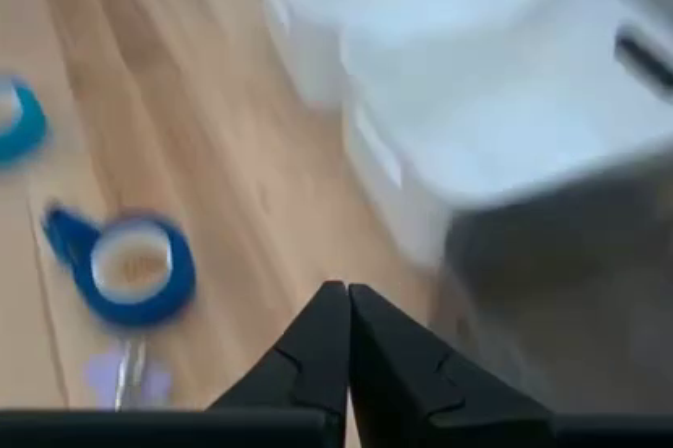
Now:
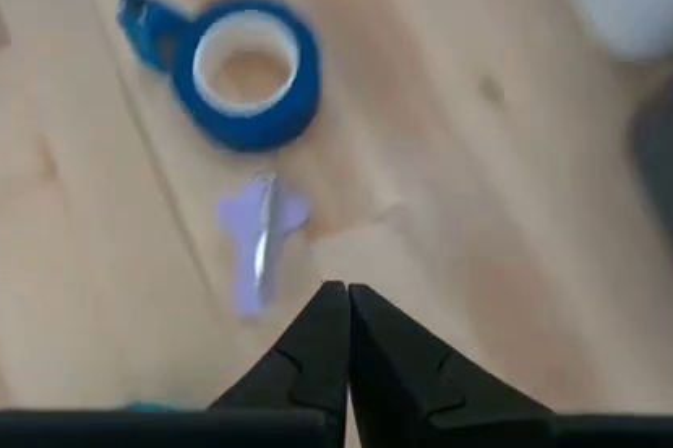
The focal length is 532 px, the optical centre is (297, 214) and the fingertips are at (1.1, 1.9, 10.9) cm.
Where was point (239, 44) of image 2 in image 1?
[133, 249]
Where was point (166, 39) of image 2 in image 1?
[74, 242]
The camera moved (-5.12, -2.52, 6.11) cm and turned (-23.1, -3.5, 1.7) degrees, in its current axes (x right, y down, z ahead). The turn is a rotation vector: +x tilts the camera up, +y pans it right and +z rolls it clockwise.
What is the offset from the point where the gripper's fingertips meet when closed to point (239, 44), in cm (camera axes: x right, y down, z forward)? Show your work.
Same point in image 1: (133, 249)
Lens distortion: small
Corrected for the turn = (133, 249) rotated by (23.1, 3.5, -1.7) degrees = (158, 33)
Disparity in x = 158 - 239 = -81 px
Pixels from centre = 158 - 297 = -139 px
Depth = (focal length · move right - pixels from centre · move ahead) / disparity = (532 · (-5.12) - (-139) · 6.11) / (-81) = (-2723.84 - (-849.29)) / (-81) = -1874.55 / (-81) = 23.1 cm
Right of the camera = (x - centre x) · depth / focal length = (239 - 297) · 23.1 / 532 = -2.5 cm
Down from the camera = (y - centre y) · depth / focal length = (44 - 214) · 23.1 / 532 = -7.4 cm
From the fingertips = (right, down, depth) - fingertips = (-2.5, -7.4, 23.1) - (1.1, 1.9, 10.9) = (-3.6, -9.3, 12.2) cm
Would the fingertips close on that exact spot? no
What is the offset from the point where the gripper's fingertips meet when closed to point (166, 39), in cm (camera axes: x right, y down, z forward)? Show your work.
Same point in image 1: (74, 242)
Lens distortion: small
Corrected for the turn = (74, 242) rotated by (23.1, 3.5, -1.7) degrees = (97, 28)
Disparity in x = 97 - 166 = -69 px
Pixels from centre = 97 - 297 = -200 px
Depth = (focal length · move right - pixels from centre · move ahead) / disparity = (532 · (-5.12) - (-200) · 6.11) / (-69) = (-2723.84 - (-1222)) / (-69) = -1501.84 / (-69) = 21.8 cm
Right of the camera = (x - centre x) · depth / focal length = (166 - 297) · 21.8 / 532 = -5.4 cm
Down from the camera = (y - centre y) · depth / focal length = (39 - 214) · 21.8 / 532 = -7.2 cm
From the fingertips = (right, down, depth) - fingertips = (-5.4, -7.2, 21.8) - (1.1, 1.9, 10.9) = (-6.5, -9.1, 10.9) cm
Would the fingertips close on that exact spot? no
